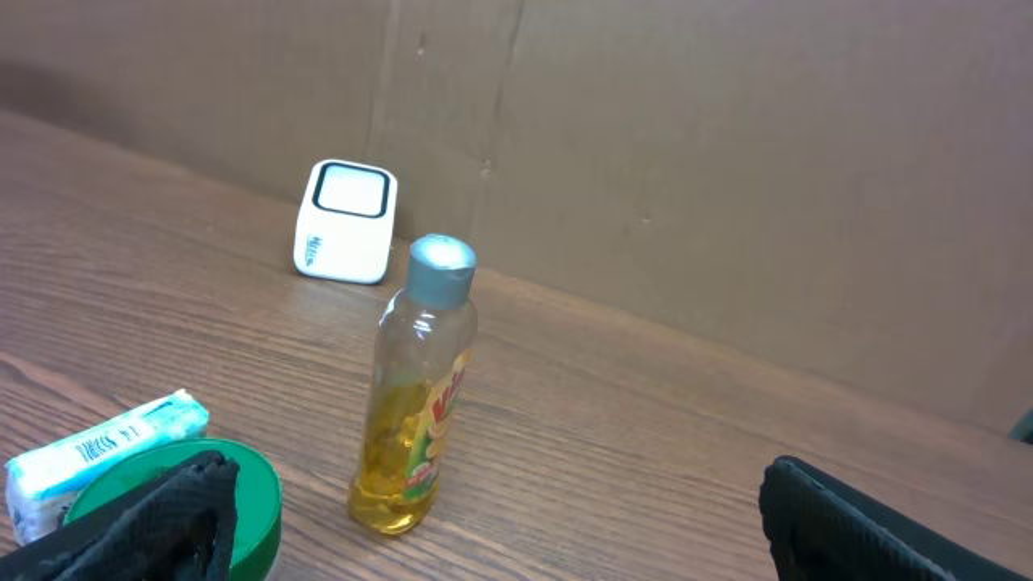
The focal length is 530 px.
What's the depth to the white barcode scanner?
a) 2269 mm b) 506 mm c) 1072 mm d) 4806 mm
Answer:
b
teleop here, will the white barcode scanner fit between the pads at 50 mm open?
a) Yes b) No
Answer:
b
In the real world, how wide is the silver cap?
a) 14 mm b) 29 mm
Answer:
b
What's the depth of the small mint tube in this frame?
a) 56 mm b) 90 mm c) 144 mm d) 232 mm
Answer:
d
